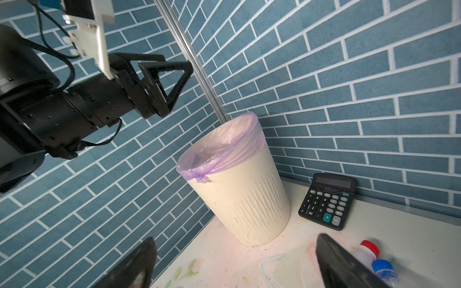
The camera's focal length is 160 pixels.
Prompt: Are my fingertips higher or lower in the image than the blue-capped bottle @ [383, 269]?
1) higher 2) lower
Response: 1

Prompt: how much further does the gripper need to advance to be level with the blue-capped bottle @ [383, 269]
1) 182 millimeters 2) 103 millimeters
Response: 2

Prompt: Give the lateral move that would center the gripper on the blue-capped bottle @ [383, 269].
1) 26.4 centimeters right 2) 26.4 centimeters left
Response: 1

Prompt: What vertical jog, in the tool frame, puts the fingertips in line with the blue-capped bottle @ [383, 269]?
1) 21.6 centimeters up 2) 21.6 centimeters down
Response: 2

